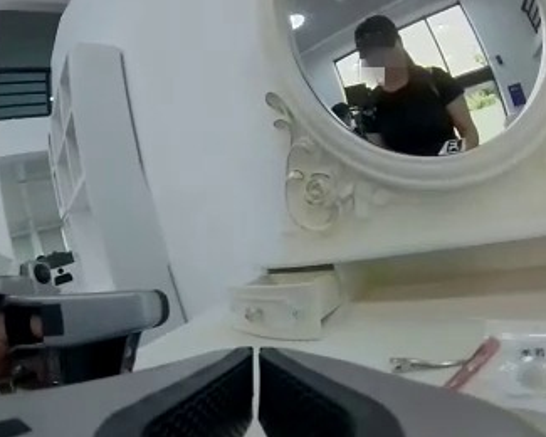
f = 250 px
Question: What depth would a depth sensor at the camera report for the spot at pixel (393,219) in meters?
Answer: 0.416m.

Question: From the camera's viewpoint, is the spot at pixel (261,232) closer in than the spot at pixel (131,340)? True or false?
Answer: False.

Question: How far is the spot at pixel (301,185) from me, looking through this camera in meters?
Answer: 0.512m.

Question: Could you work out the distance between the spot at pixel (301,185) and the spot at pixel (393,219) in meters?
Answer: 0.190m.

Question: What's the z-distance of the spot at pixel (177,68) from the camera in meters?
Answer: 0.745m.

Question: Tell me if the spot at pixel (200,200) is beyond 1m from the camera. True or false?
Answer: False.

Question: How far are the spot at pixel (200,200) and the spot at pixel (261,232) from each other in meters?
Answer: 0.260m.

